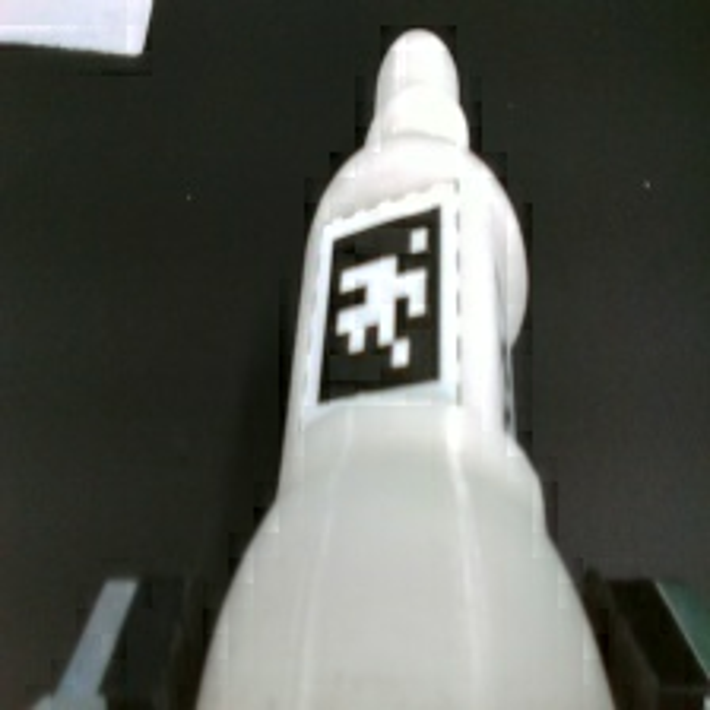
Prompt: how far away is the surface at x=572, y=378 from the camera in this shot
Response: Around 0.124 m.

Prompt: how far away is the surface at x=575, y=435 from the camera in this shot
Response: Around 0.121 m.

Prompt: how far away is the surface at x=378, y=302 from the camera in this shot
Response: Around 0.072 m.

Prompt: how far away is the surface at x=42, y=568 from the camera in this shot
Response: Around 0.112 m.

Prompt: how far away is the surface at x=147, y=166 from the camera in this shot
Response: Around 0.141 m.

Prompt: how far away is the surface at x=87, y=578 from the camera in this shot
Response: Around 0.112 m.

